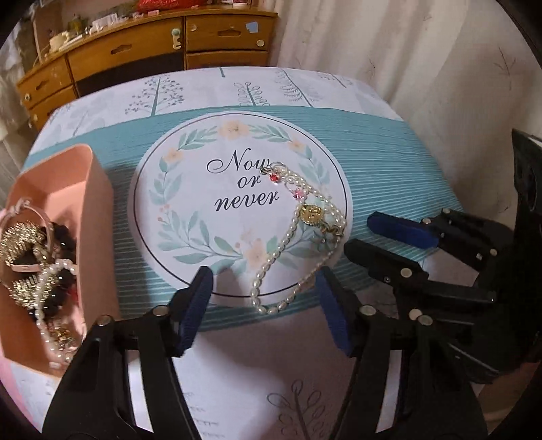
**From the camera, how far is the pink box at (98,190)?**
Roughly 117 mm

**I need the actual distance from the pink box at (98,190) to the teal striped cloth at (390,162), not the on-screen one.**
Roughly 323 mm

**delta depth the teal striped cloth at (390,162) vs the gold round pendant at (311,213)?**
Roughly 68 mm

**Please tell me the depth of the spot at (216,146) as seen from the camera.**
Roughly 193 mm

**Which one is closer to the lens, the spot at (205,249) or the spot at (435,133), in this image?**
The spot at (205,249)

